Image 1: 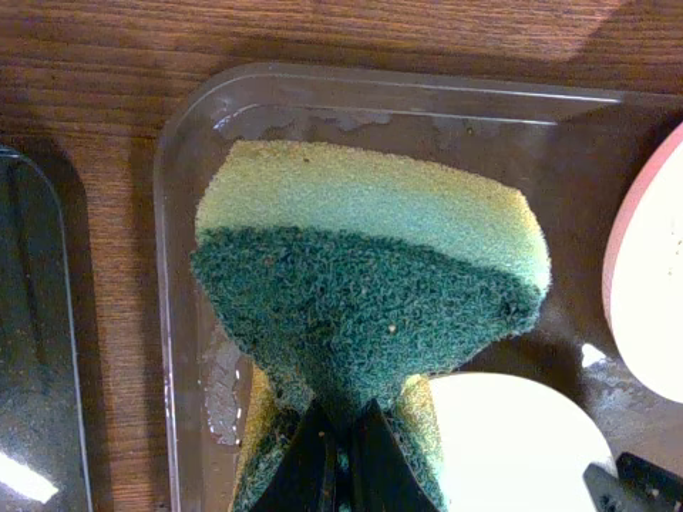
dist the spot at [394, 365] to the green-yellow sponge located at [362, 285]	1.8 centimetres
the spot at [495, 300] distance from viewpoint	8.0 centimetres
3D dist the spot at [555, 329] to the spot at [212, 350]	18.2 centimetres
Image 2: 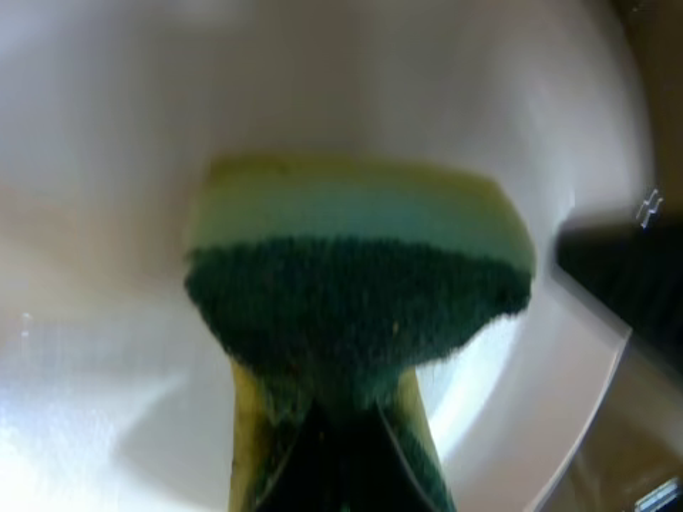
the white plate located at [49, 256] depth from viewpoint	8.6 centimetres
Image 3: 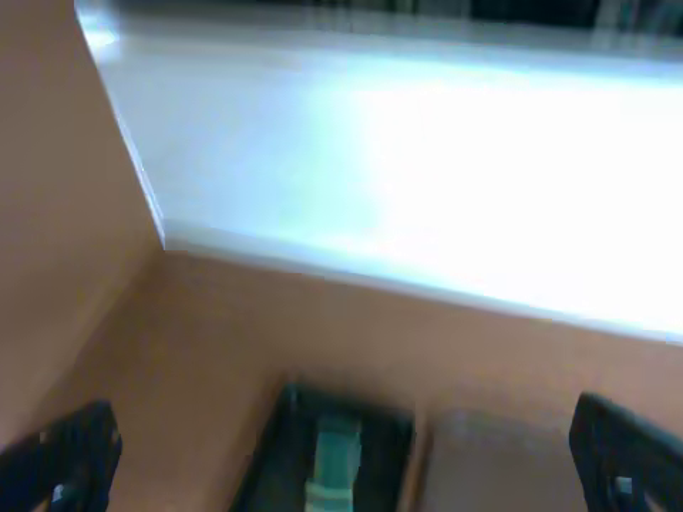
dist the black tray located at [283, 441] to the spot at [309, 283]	27.4 centimetres
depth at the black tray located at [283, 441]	60.3 centimetres
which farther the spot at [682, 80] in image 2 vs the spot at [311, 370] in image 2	the spot at [682, 80] in image 2
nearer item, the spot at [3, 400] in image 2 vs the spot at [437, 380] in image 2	the spot at [3, 400] in image 2
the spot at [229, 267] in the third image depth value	82.6 centimetres
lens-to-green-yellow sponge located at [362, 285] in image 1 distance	7.9 centimetres
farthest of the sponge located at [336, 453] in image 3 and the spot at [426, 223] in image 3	the spot at [426, 223] in image 3
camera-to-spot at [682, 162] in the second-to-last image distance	15.6 centimetres
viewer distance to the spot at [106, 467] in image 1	23.7 centimetres
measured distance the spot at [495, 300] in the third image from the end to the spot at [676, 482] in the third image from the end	23.0 centimetres
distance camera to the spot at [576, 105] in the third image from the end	21.6 centimetres
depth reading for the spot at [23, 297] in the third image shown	59.5 centimetres
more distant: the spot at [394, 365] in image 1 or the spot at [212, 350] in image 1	the spot at [212, 350] in image 1
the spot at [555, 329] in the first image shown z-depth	25.0 centimetres
